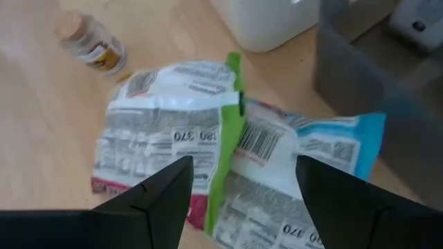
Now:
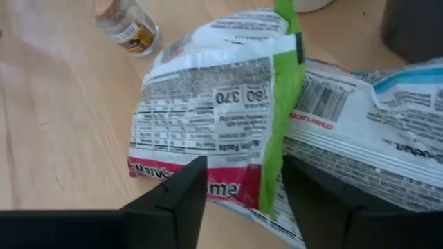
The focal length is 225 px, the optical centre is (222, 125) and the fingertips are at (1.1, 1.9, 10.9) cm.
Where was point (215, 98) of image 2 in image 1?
[174, 136]
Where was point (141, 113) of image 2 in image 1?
[107, 138]
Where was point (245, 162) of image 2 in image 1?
[195, 191]
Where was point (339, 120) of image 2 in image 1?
[270, 158]
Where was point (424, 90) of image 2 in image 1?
[328, 139]
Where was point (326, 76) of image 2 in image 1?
[264, 120]
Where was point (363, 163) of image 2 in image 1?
[283, 194]
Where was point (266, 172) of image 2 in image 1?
[211, 202]
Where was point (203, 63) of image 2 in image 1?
[165, 106]
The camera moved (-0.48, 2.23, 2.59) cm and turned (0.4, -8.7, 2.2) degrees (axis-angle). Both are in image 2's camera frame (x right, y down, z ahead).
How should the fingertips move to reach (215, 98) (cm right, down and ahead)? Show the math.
In image 1: (174, 136)
Lens distortion: small
Corrected for the turn = (174, 136) rotated by (-0.4, 8.7, -2.2) degrees = (209, 138)
Disparity in y = 138 - 98 = 40 px
Pixels from centre = 138 - 125 = 13 px
Depth = (focal length · move down - pixels from centre · move ahead) / disparity = (225 · 2.23 - 13 · 2.59) / 40 = (501.75 - 33.67) / 40 = 468.08 / 40 = 11.7 cm
Right of the camera = (x - centre x) · depth / focal length = (215 - 222) · 11.7 / 225 = -0.4 cm
Down from the camera = (y - centre y) · depth / focal length = (98 - 125) · 11.7 / 225 = -1.4 cm
From the fingertips = (right, down, depth) - fingertips = (-0.4, -1.4, 11.7) - (1.1, 1.9, 10.9) = (-1.5, -3.3, 0.8) cm
If I closed now, would that point be between the fingertips? no
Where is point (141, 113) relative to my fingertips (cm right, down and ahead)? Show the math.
In image 1: (107, 138)
Lens distortion: small
Corrected for the turn = (107, 138) rotated by (-0.4, 8.7, -2.2) degrees = (148, 142)
Disparity in y = 142 - 113 = 29 px
Pixels from centre = 142 - 125 = 17 px
Depth = (focal length · move down - pixels from centre · move ahead) / disparity = (225 · 2.23 - 17 · 2.59) / 29 = (501.75 - 44.03) / 29 = 457.72 / 29 = 15.8 cm
Right of the camera = (x - centre x) · depth / focal length = (141 - 222) · 15.8 / 225 = -5.7 cm
Down from the camera = (y - centre y) · depth / focal length = (113 - 125) · 15.8 / 225 = -0.8 cm
From the fingertips = (right, down, depth) - fingertips = (-5.7, -0.8, 15.8) - (1.1, 1.9, 10.9) = (-6.8, -2.7, 4.9) cm
If I closed now, would that point be between the fingertips? no
